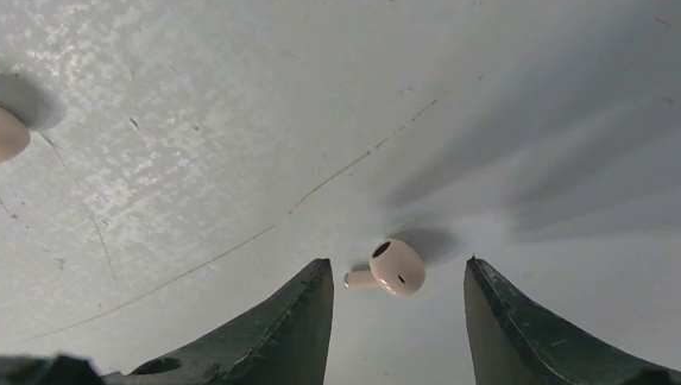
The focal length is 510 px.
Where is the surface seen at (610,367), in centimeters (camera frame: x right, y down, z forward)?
(3.7, 2.4, 6.5)

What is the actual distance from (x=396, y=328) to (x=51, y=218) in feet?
0.43

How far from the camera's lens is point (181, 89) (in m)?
0.14

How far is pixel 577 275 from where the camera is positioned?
153 mm

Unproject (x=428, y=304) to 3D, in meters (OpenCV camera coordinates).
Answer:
(0.032, 0.040, 0.180)

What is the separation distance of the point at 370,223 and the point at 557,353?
0.294 ft

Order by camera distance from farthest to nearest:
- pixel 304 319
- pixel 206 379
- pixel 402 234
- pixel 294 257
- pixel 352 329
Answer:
1. pixel 352 329
2. pixel 294 257
3. pixel 402 234
4. pixel 304 319
5. pixel 206 379

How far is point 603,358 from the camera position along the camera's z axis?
2.76 inches

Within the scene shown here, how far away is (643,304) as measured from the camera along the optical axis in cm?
15.4

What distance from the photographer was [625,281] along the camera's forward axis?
0.15 m

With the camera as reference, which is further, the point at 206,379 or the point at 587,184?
the point at 587,184

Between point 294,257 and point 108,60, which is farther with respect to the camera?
point 294,257

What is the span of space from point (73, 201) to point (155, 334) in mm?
84

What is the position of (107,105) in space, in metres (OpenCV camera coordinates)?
(-0.064, -0.024, 0.152)

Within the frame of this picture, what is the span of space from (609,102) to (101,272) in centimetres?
19.5

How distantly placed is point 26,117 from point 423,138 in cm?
11.8

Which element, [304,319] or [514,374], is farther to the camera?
[304,319]

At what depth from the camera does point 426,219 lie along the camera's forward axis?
0.15 m

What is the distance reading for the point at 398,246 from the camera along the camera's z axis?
15.8 centimetres

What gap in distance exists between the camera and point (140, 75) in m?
0.14

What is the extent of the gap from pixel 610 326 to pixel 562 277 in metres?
0.03

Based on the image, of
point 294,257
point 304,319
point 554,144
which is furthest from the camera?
point 294,257

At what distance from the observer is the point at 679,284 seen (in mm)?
145
